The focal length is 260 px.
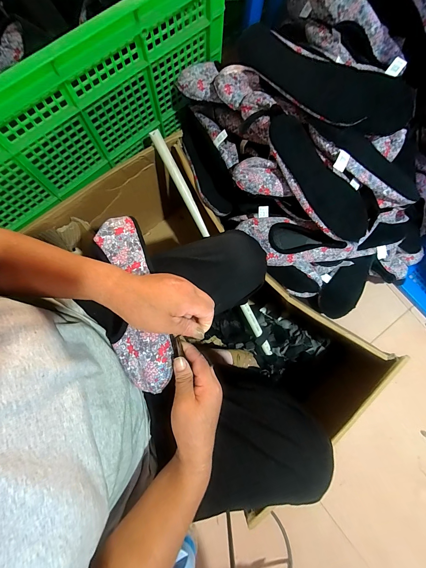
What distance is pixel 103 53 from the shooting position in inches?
16.87

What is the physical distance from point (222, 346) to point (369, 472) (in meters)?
0.606

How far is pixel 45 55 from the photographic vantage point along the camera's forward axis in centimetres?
36.9

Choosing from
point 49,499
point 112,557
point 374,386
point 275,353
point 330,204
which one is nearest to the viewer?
point 49,499

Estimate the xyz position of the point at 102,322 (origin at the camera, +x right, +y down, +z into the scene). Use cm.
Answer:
(-16.7, 5.9, 39.8)

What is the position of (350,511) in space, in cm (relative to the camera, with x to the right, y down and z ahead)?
(41.1, 68.0, 78.1)

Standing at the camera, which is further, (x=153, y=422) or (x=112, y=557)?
(x=153, y=422)

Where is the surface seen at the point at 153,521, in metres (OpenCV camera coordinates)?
(-0.069, 0.276, 0.304)

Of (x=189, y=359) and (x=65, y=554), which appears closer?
(x=65, y=554)

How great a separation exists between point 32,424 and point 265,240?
1.507 ft

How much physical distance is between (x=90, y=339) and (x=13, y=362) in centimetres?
11.5

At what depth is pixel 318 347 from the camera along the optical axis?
722mm

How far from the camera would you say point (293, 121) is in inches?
18.72

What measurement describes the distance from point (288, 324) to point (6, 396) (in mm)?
676

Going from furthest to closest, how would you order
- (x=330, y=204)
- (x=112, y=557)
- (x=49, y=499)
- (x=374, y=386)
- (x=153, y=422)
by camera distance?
1. (x=374, y=386)
2. (x=330, y=204)
3. (x=153, y=422)
4. (x=112, y=557)
5. (x=49, y=499)

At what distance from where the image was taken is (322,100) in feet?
1.655

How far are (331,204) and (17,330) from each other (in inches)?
19.64

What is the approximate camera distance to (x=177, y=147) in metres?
0.620

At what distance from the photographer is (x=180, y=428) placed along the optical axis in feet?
1.001

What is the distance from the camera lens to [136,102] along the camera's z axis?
55.0 centimetres

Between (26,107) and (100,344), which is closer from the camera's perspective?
(100,344)

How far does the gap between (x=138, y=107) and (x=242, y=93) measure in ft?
0.733

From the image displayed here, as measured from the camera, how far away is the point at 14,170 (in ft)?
1.573
